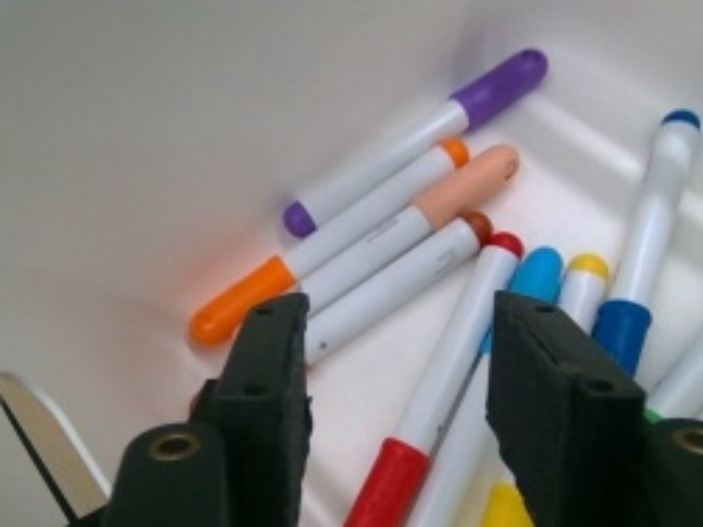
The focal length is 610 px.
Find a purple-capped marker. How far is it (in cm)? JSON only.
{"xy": [503, 85], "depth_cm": 25.2}
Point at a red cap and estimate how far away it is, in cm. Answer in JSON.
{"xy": [400, 469], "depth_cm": 20.0}
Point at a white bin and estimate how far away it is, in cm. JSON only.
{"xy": [51, 174], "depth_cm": 17.0}
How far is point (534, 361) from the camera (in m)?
0.08
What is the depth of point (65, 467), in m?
0.14
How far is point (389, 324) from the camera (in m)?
0.24
